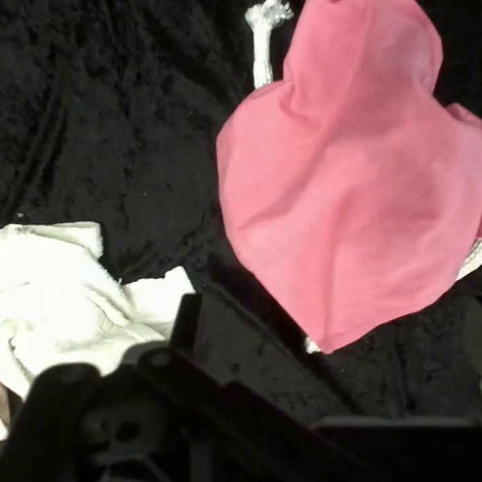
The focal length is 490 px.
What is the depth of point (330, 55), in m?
0.32
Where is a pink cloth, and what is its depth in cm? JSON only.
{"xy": [362, 181], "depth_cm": 29.5}
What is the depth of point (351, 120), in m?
0.30
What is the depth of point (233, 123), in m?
0.34
